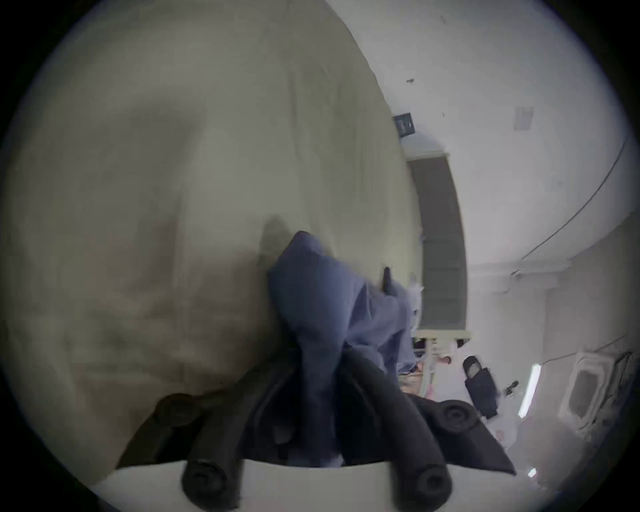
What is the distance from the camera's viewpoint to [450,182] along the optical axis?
94.3 centimetres

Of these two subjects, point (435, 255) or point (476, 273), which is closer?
point (435, 255)

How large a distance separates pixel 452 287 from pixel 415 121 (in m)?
1.011

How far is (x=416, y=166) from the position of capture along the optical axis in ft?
3.555

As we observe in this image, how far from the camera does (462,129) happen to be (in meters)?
0.810

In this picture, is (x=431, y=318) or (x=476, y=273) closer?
(x=431, y=318)

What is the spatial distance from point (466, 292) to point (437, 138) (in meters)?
1.000

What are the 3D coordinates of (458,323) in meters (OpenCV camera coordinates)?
(0.712, 0.342, 0.771)

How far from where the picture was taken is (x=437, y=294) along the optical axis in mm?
846

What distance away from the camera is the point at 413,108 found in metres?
0.798

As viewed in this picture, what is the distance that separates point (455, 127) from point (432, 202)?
1.862 ft

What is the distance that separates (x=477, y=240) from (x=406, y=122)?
4.943 ft

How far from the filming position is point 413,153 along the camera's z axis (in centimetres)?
113.5

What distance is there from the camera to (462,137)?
2.862ft

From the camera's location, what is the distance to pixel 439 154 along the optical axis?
3.371 feet

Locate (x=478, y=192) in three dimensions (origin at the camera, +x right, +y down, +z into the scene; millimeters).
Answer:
(1522, -619, 1338)

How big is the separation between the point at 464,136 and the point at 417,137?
0.355 m

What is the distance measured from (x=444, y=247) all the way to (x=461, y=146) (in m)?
0.803

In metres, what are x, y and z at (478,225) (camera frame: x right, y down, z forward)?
(1.654, -0.332, 1.505)

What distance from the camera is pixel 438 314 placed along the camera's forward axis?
0.822 metres
